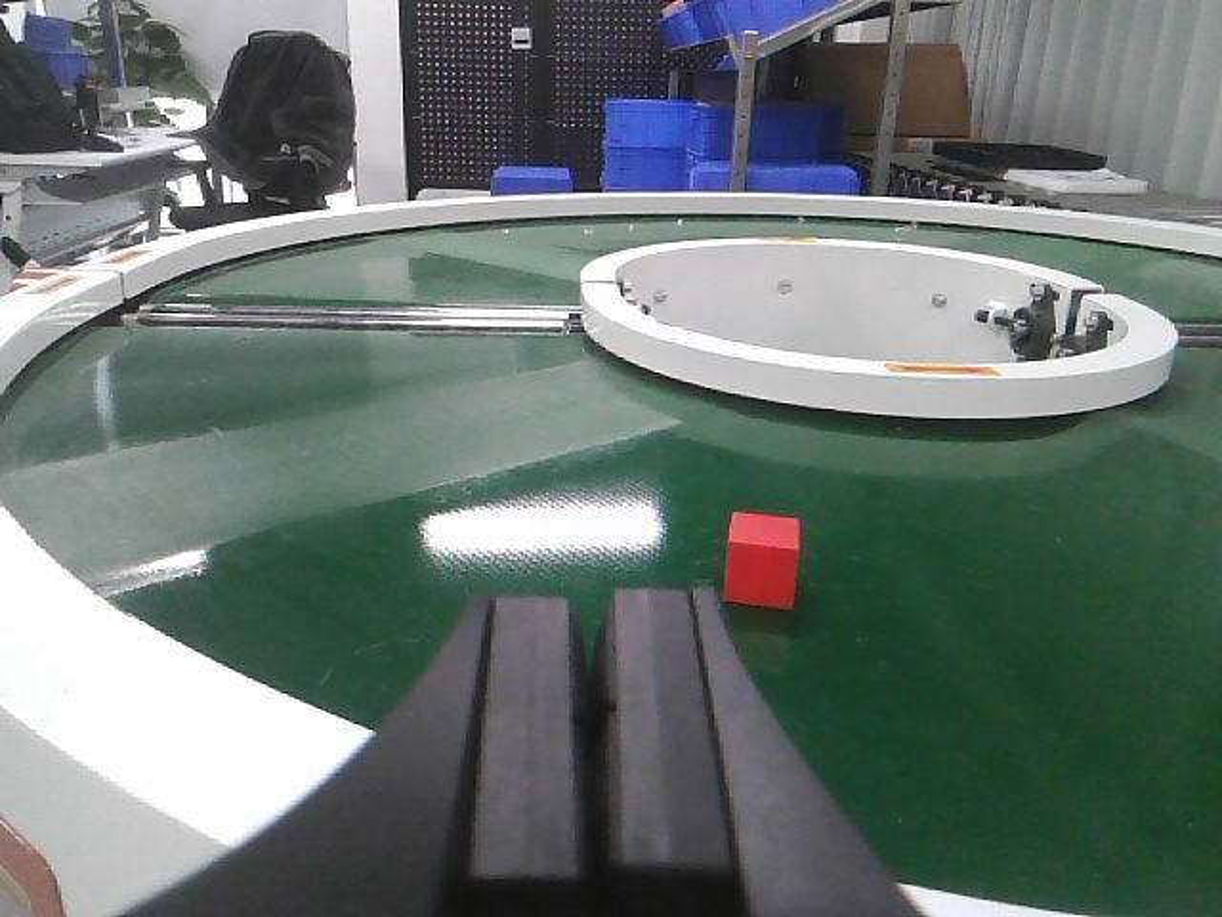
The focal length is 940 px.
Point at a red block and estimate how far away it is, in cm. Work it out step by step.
Pixel: (762, 560)
Opposite edges: (757, 605), (768, 514)
Apparent span = √((768 − 757)² + (605 − 514)²) = 92 px
True span ≈ 4.7 cm
Distance from the camera = focal length × true span / apparent span = 940 × 4.7 / 92 = 48.0 cm
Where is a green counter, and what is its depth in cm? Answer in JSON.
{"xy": [993, 631], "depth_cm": 46.1}
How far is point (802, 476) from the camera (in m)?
0.64
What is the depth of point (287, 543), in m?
0.53
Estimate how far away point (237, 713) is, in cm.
33.4
